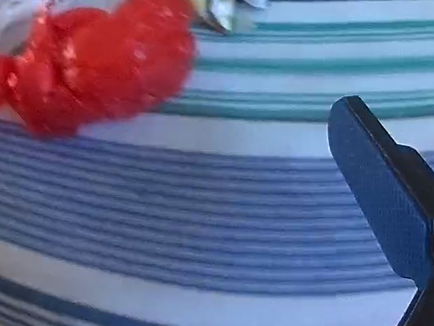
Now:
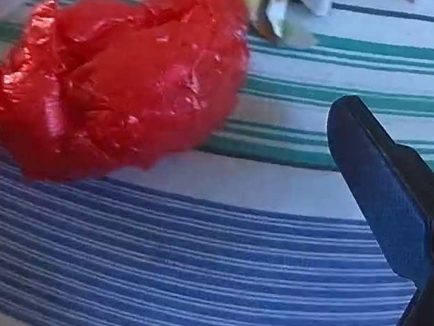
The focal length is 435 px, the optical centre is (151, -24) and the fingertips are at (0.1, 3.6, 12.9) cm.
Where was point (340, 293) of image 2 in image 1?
[288, 217]
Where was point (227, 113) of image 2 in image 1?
[182, 85]
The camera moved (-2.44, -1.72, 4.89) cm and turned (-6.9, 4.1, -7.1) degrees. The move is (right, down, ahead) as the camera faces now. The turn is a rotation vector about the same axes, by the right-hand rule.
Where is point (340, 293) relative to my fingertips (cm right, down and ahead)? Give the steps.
Match in image 1: (288, 217)
Lens distortion: too large to triangulate
Depth by eye ≈ 8.6 cm
Right of the camera ≈ 5.1 cm
Down from the camera ≈ 8.6 cm
From the fingertips = (right, down, depth) - fingertips = (5.1, 8.6, 8.6) - (0.1, 3.6, 12.9) = (5.0, 5.0, -4.3) cm
Would closing now pinch that exact spot? no
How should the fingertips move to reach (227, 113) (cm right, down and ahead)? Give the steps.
Match in image 1: (182, 85)
Lens distortion: small
With the camera's turn undone = (182, 85) rotated by (6.9, -4.1, 7.1) degrees = (140, 32)
Shift in x = 140 - 227 = -87 px
Pixels from centre = 140 - 151 = -11 px
Depth = (focal length · move right - pixels from centre · move ahead) / shift = (435 · (-2.44) - (-11) · 4.89) / (-87) = (-1061.4 - (-53.79)) / (-87) = -1007.61 / (-87) = 11.6 cm
Right of the camera ≈ 2.1 cm
Down from the camera ≈ 3.8 cm
From the fingertips = (right, down, depth) - fingertips = (2.1, 3.8, 11.6) - (0.1, 3.6, 12.9) = (2.0, 0.2, -1.3) cm
Would closing now pinch that exact spot? yes
